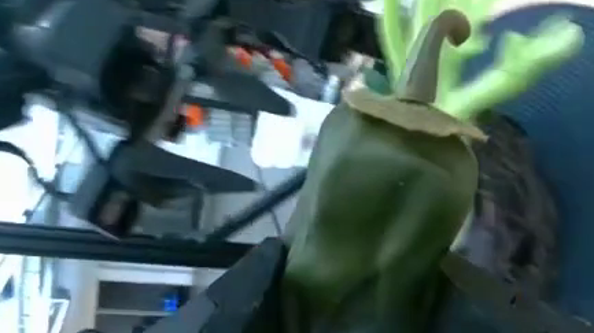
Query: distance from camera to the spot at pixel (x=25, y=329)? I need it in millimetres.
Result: About 4106 millimetres.
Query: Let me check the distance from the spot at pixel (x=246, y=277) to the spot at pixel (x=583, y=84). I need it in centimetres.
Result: About 36.1 centimetres.
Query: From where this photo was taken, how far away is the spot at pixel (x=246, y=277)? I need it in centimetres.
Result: About 8.0 centimetres.
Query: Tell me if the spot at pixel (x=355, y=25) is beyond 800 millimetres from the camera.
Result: No.
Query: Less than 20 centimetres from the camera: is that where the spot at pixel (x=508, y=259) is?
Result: No.
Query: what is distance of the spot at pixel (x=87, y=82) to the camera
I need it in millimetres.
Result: About 251 millimetres.
